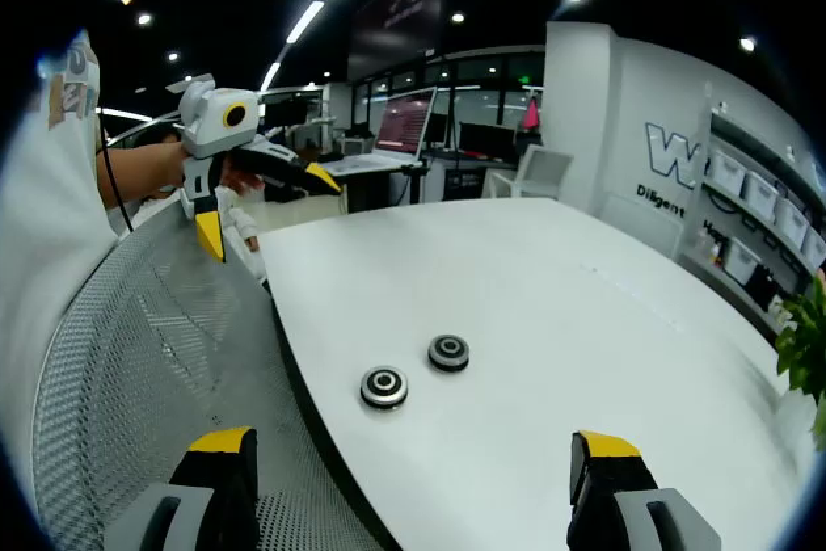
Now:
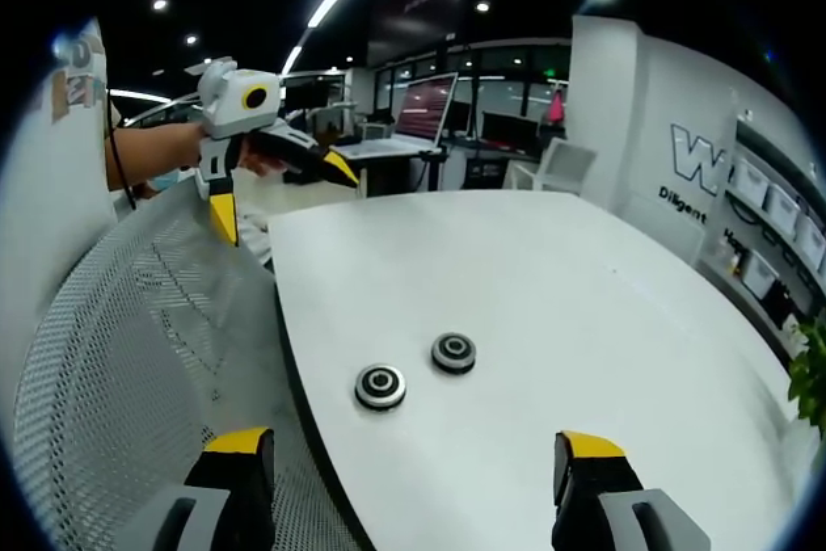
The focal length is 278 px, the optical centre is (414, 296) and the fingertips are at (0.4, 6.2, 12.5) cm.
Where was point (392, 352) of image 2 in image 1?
[390, 353]
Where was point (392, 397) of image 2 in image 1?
[396, 396]
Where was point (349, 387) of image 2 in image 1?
[355, 388]
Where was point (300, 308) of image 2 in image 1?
[299, 321]
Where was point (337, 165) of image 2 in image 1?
[319, 175]
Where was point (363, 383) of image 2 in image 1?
[368, 384]
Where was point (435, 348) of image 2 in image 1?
[432, 349]
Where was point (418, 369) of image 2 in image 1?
[417, 369]
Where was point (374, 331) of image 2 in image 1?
[371, 336]
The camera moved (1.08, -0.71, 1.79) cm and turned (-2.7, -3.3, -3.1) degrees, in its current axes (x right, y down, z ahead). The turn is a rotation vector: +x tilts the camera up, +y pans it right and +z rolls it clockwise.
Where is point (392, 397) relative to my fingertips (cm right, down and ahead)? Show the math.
Match in image 1: (396, 396)
Lens distortion: small
Corrected for the turn = (396, 396) rotated by (2.7, 3.3, 3.1) degrees = (407, 381)
Disparity in y = 381 - 397 = -16 px
Pixels from centre = 381 - 296 = 85 px
Depth = (focal length * move down - pixels from centre * move ahead) / disparity = (278 * (-0.71) - 85 * 1.79) / (-16) = (-197.38 - 152.15) / (-16) = -349.53 / (-16) = 21.8 cm
Right of the camera: about -1.8 cm
Down from the camera: about 8.3 cm
From the fingertips = (right, down, depth) - fingertips = (-1.8, 8.3, 21.8) - (0.4, 6.2, 12.5) = (-2.2, 2.1, 9.3) cm
Is that point where the fingertips would close? no
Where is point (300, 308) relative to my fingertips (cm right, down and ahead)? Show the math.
Match in image 1: (299, 321)
Lens distortion: too large to triangulate
Depth by eye: about 30.9 cm
Right of the camera: about -13.5 cm
Down from the camera: about 1.5 cm
From the fingertips = (right, down, depth) - fingertips = (-13.5, 1.5, 30.9) - (0.4, 6.2, 12.5) = (-13.9, -4.7, 18.4) cm
Is that point where the fingertips would close? no
